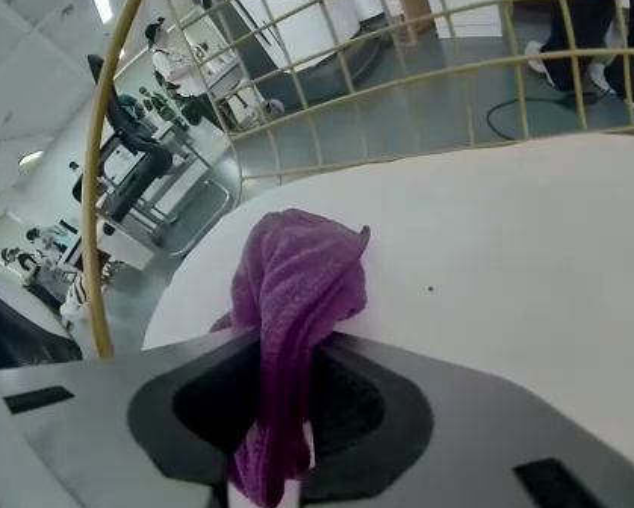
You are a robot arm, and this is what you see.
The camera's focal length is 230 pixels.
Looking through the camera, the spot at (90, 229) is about 14.3 centimetres away.
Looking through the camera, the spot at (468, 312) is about 9.7 centimetres away.
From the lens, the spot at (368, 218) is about 14.5 centimetres away.
